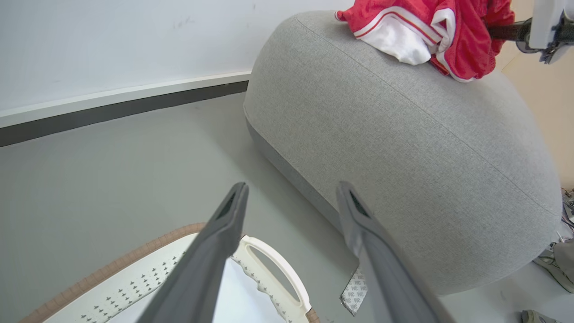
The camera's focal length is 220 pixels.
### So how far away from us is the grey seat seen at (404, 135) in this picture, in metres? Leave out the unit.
0.301

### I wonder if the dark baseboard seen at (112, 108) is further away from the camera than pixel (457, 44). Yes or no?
yes

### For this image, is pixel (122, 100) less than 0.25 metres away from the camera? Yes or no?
no

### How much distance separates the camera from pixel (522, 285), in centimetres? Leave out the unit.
62.2

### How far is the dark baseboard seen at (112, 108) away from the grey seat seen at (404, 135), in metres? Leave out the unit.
0.579

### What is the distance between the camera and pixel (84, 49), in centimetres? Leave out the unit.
36.6

